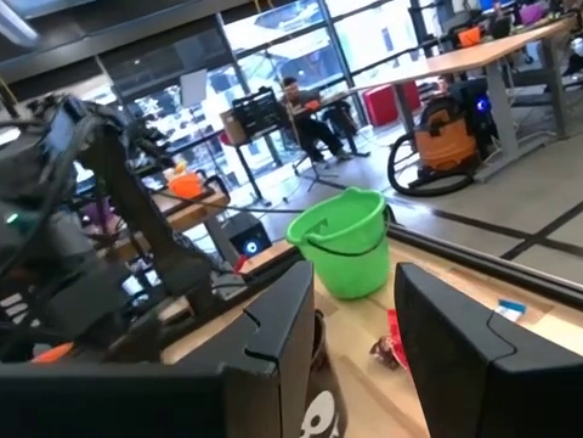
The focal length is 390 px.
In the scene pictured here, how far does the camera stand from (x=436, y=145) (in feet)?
11.141

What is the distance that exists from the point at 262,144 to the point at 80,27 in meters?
2.313

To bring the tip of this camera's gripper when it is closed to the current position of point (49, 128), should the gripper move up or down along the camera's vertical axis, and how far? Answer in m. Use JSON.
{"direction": "up", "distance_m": 0.112}

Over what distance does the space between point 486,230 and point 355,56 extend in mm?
3378

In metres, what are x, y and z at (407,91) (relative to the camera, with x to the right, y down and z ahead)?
(1.270, -1.388, 4.209)

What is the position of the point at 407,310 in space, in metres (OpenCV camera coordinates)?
(0.027, 0.022, 0.091)

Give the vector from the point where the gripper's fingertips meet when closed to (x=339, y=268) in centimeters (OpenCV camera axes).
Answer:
(5.3, 5.6, 48.6)

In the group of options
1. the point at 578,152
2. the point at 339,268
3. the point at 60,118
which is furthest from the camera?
the point at 578,152

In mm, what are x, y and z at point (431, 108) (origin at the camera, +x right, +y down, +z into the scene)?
(1232, -966, 3363)

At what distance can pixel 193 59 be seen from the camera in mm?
4751

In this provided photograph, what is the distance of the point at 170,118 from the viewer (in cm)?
472.7

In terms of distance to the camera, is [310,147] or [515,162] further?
[310,147]

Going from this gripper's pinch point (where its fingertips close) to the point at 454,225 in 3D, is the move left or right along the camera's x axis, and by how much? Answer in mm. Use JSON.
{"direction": "right", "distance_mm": 1077}

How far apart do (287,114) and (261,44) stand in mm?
904

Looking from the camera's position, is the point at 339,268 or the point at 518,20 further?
the point at 518,20

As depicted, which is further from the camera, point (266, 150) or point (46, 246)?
point (266, 150)

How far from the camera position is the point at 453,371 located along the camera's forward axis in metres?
0.068

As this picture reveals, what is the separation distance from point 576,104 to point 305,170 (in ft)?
10.015

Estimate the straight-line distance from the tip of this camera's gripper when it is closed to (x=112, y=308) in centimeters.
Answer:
29.5

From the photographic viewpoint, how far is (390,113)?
5043 millimetres

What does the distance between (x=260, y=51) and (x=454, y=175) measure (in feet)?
9.338

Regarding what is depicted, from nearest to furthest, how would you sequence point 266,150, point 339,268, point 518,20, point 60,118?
point 60,118
point 339,268
point 518,20
point 266,150

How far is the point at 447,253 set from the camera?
2.072 feet

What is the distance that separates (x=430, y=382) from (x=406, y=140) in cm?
467.3

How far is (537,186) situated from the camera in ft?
8.390

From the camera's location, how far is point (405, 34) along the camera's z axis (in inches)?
194.76

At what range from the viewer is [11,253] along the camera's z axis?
0.305 meters
